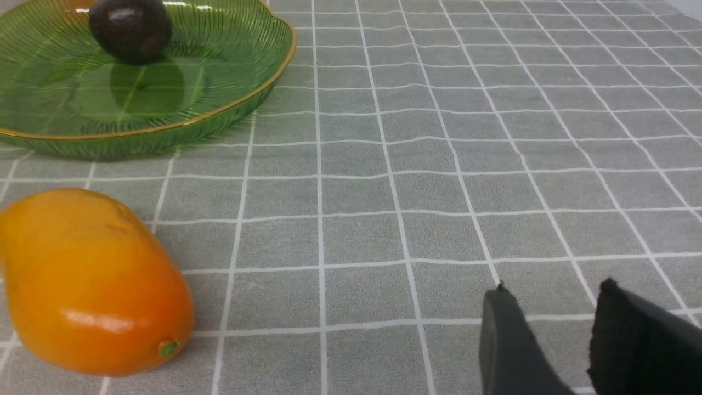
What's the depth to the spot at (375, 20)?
56.2 centimeters
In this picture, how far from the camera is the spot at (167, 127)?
32.1 centimeters
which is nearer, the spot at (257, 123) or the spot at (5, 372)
the spot at (5, 372)
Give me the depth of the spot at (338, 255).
28.5 centimeters
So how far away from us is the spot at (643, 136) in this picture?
40.3 centimeters
